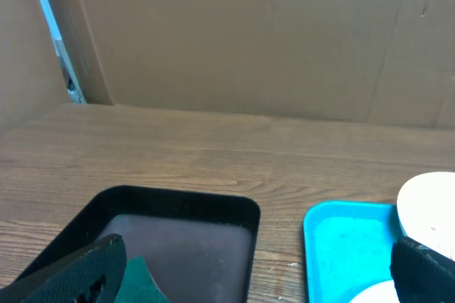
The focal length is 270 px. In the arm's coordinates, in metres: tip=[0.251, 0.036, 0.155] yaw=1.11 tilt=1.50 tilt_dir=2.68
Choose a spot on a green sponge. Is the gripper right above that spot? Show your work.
Green sponge: pixel (144, 289)
Spot straight below the gripper: below the image
Gap right in the image: about -0.088 m
Gap up in the image: about 0.071 m
Image right, in the arm's axes = (cos(yaw), sin(yaw)) = (cos(1.11), sin(1.11)) = (0.445, 0.896)
Image up, in the arm's axes = (-sin(yaw), cos(yaw)) = (-0.896, 0.445)
Move = gap right * image right + gap up * image up = -0.088 * (0.445, 0.896) + 0.071 * (-0.896, 0.445) = (-0.103, -0.047) m
Target = tip + move = (0.251, 0.036) + (-0.103, -0.047) = (0.148, -0.011) m
Length of the move = sqrt((-0.103)^2 + (-0.047)^2) = 0.113 m
Lined up (within 0.02 m)? 0.113 >= 0.02, so no
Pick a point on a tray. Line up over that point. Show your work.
Tray: pixel (352, 231)
Spot straight below the gripper: below the image
Gap right in the image: about 0.117 m
Gap up in the image: about 0.165 m
Image right, in the arm's axes = (cos(yaw), sin(yaw)) = (cos(1.11), sin(1.11)) = (0.445, 0.896)
Image up, in the arm's axes = (-sin(yaw), cos(yaw)) = (-0.896, 0.445)
Move = gap right * image right + gap up * image up = 0.117 * (0.445, 0.896) + 0.165 * (-0.896, 0.445) = (-0.096, 0.178) m
Target = tip + move = (0.251, 0.036) + (-0.096, 0.178) = (0.155, 0.214) m
Length of the move = sqrt((-0.096)^2 + 0.178^2) = 0.202 m
Already lined up (within 0.02 m)? 0.202 >= 0.02, so no
